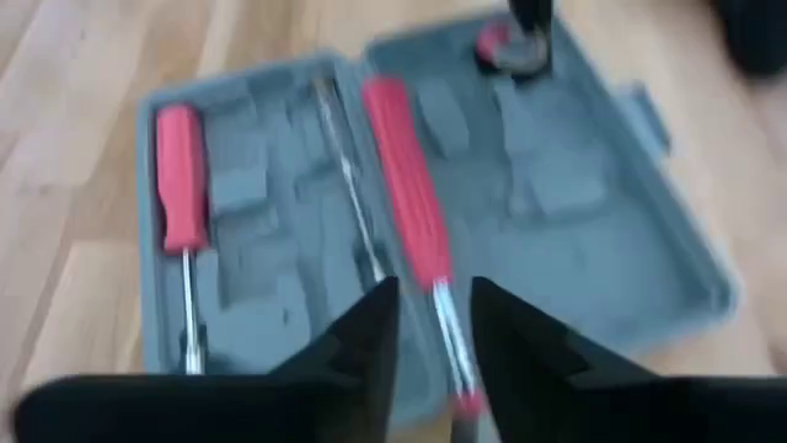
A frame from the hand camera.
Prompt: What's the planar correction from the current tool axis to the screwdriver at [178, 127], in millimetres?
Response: 136 mm left and 27 mm up

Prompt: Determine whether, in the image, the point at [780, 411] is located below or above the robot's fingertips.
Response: Below

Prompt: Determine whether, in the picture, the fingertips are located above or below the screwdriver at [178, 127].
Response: Below

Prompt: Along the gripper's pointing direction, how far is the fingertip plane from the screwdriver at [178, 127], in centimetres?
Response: Approx. 13.8 cm

